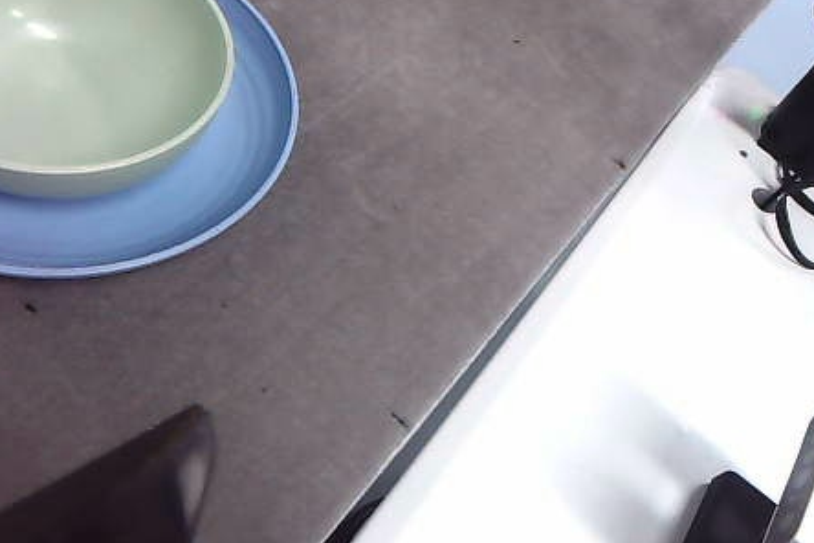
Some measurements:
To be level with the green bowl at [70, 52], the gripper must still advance 304 mm.
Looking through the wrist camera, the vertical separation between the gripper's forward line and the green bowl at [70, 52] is 7 mm up.
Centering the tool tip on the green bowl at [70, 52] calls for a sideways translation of 221 mm to the left.
